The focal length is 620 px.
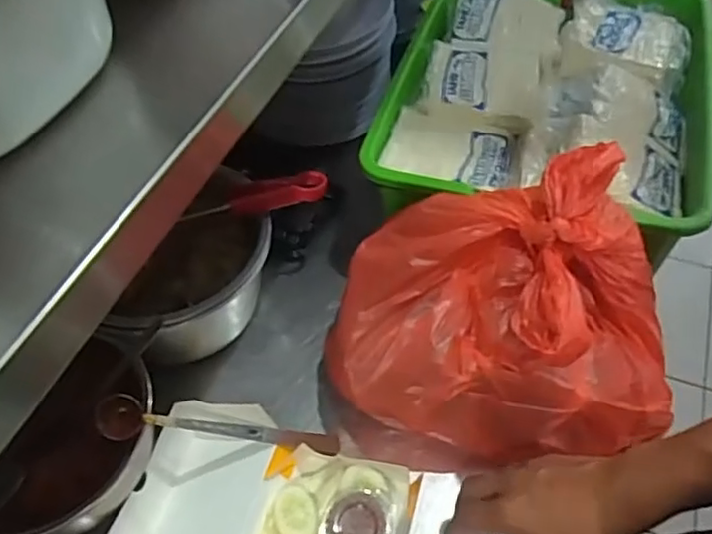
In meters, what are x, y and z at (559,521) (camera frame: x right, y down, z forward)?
(0.142, 0.177, 0.429)

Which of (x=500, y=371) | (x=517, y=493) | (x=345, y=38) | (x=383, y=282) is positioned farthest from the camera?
(x=345, y=38)

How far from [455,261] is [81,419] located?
1.202ft

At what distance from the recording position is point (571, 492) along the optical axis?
43.5 centimetres

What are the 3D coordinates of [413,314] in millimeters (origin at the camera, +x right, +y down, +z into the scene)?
(53, 43, 562)

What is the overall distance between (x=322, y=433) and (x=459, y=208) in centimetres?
26.0

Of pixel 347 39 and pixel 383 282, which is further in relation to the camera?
pixel 347 39

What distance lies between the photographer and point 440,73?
2.438 ft

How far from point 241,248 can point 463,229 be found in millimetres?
235

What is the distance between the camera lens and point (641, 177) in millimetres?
617

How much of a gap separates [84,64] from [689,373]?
1889 mm

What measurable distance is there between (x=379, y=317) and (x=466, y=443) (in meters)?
0.143

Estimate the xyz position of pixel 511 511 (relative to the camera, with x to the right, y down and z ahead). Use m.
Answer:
(0.113, 0.178, 0.449)

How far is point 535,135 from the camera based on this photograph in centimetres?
67.9

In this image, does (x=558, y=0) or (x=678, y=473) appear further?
(x=558, y=0)

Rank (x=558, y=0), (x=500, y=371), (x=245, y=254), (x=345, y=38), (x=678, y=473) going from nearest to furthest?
(x=678, y=473) < (x=500, y=371) < (x=245, y=254) < (x=345, y=38) < (x=558, y=0)

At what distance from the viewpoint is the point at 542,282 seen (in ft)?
1.612

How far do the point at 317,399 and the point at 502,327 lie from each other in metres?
0.229

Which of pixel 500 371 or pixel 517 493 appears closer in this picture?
pixel 517 493

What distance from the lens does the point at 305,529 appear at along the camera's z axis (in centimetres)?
55.3

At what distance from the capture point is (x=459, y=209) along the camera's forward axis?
0.569 metres

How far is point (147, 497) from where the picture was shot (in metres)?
0.579

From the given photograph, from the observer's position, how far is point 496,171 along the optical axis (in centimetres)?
67.2
